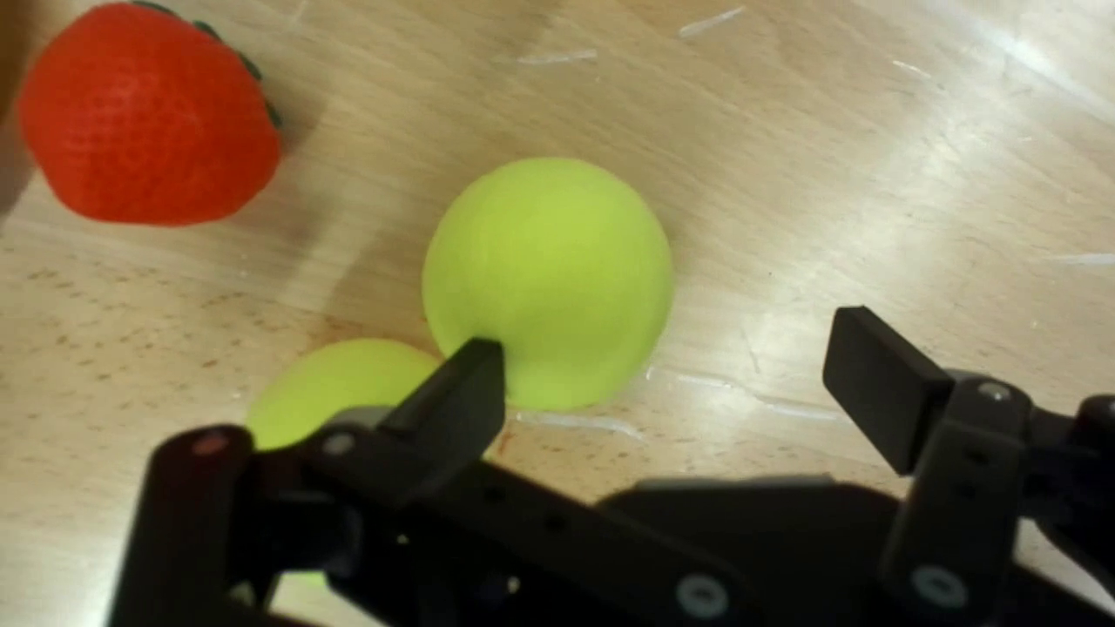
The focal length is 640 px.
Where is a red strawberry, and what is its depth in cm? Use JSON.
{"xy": [143, 127], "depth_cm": 12.6}
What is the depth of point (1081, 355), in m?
0.200
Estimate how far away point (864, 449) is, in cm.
20.2
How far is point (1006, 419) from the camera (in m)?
0.102
